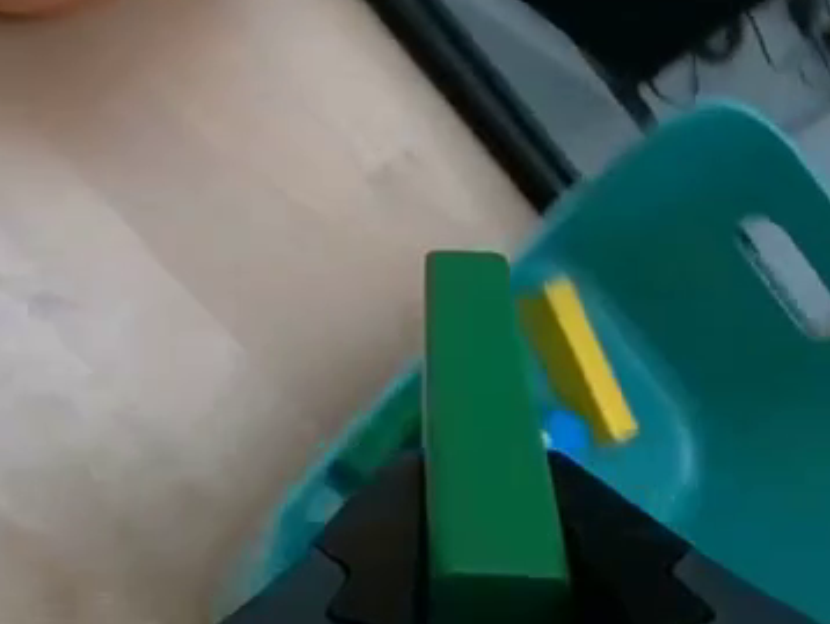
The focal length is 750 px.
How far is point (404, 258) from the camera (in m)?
0.335
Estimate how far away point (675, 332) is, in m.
0.363
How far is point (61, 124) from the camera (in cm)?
27.9
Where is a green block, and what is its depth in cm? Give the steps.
Position in the image: (474, 462)
Endpoints: (426, 482), (551, 480)
Size in the image = sqrt((551 - 426)^2 + (482 - 480)^2) = 125 px
Actual size: about 1.4 cm
Depth = focal length * actual size / size in the image = 750 * 1.4 / 125 = 8.4 cm
